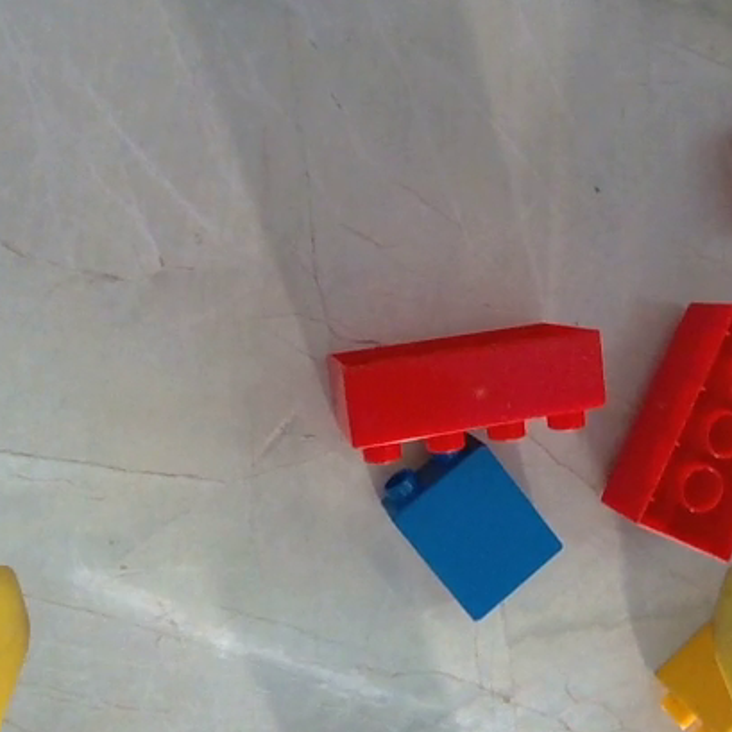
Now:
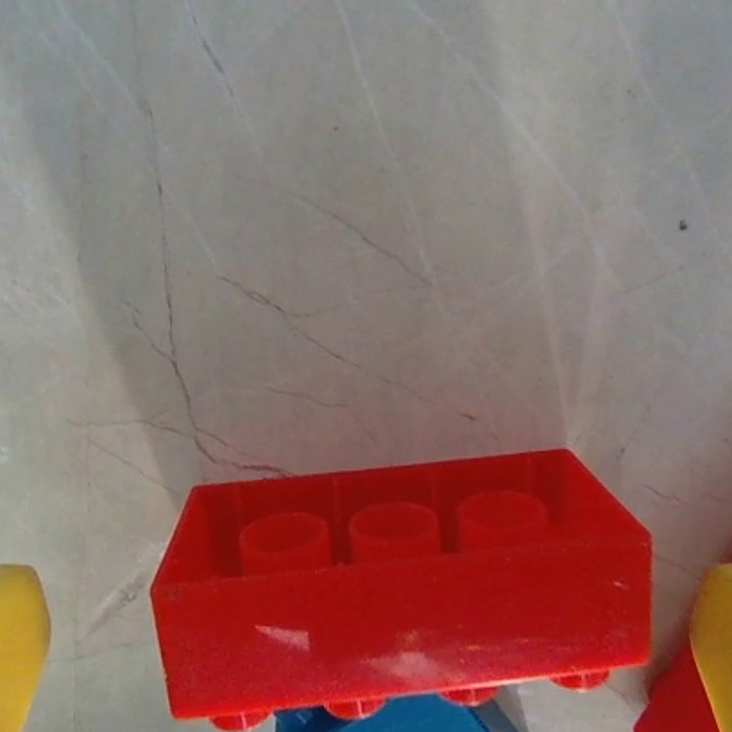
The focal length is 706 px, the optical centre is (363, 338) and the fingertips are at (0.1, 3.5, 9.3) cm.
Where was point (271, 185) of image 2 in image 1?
[369, 170]
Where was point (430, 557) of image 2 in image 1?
[486, 348]
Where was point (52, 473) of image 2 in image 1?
[241, 350]
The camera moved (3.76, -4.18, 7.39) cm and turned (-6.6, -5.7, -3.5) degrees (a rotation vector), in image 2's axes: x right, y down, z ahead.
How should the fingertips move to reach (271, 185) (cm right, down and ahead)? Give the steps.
In image 1: (369, 170)
Lens distortion: small
Corrected for the turn = (369, 170) rotated by (6.6, 5.7, 3.5) degrees = (454, 83)
Parallax in x = 454 - 271 = 183 px
Pixels from centre = 454 - 363 = 91 px
Depth = (focal length * move right - pixels from centre * move ahead) / parallax = (706 * 3.76 - 91 * 7.39) / 183 = (2654.56 - 672.49) / 183 = 1982.07 / 183 = 10.8 cm
Right of the camera = (x - centre x) * depth / focal length = (271 - 363) * 10.8 / 706 = -1.4 cm
Down from the camera = (y - centre y) * depth / focal length = (185 - 338) * 10.8 / 706 = -2.3 cm
Offset = (right, down, depth) - fingertips = (-1.4, -2.3, 10.8) - (0.1, 3.5, 9.3) = (-1.5, -5.8, 1.5) cm
Between the fingers? no
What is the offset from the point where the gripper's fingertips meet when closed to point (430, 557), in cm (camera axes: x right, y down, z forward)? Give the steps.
In image 1: (486, 348)
Lens distortion: small
Corrected for the turn = (486, 348) rotated by (6.6, 5.7, 3.5) degrees = (562, 276)
Parallax in y = 276 - 557 = -281 px
Pixels from centre = 276 - 338 = -62 px
Depth = (focal length * move down - pixels from centre * move ahead) / parallax = (706 * (-4.18) - (-62) * 7.39) / (-281) = (-2951.08 - (-458.18)) / (-281) = -2492.9 / (-281) = 8.9 cm
Right of the camera = (x - centre x) * depth / focal length = (430 - 363) * 8.9 / 706 = 0.8 cm
Down from the camera = (y - centre y) * depth / focal length = (557 - 338) * 8.9 / 706 = 2.8 cm
Offset = (right, down, depth) - fingertips = (0.8, 2.8, 8.9) - (0.1, 3.5, 9.3) = (0.7, -0.7, -0.4) cm
Between the fingers? yes
